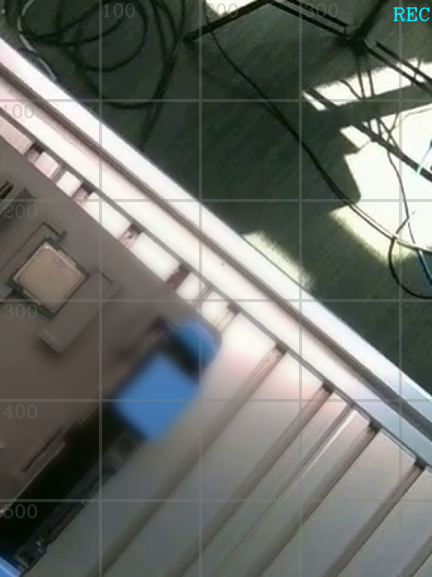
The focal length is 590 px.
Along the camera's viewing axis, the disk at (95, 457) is 8 inches out.
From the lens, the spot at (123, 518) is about 14 inches away.
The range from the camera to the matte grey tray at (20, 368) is 14 inches.
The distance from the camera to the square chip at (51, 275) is 14 inches.
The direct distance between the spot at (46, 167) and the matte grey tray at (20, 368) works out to 5 inches.
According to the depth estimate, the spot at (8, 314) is 14 inches from the camera.
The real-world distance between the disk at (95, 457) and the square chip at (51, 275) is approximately 7 inches.
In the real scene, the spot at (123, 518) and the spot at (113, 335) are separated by 5 inches, point to point.
